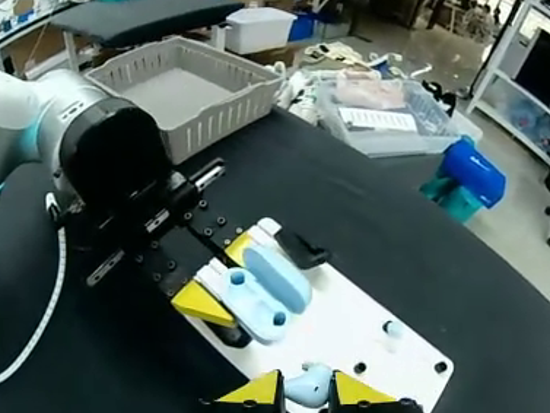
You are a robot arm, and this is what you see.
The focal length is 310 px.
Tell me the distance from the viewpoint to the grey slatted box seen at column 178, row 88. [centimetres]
61.3
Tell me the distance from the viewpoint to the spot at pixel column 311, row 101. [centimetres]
93.7
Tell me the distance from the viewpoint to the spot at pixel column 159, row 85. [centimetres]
62.3
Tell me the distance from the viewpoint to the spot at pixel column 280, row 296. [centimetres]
16.3
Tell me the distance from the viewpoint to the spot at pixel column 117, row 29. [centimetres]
96.8
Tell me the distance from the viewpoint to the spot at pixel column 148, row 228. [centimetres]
20.4
